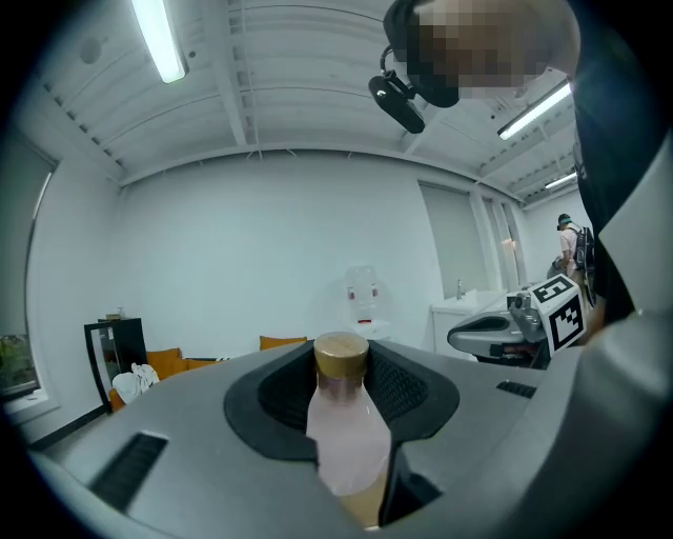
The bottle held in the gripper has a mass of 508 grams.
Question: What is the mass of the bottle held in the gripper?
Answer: 508 grams

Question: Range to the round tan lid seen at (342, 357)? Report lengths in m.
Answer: Judging by eye, the round tan lid seen at (342, 357) is 0.08 meters from the camera.

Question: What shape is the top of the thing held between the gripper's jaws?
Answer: Its top is round, like a short cylinder.

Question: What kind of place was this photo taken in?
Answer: It was taken indoors, in a room with a high ceiling and long strip lights.

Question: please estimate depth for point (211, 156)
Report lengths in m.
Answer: The depth of point (211, 156) is 1.34 meters.

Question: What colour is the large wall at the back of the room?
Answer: The back wall is white.

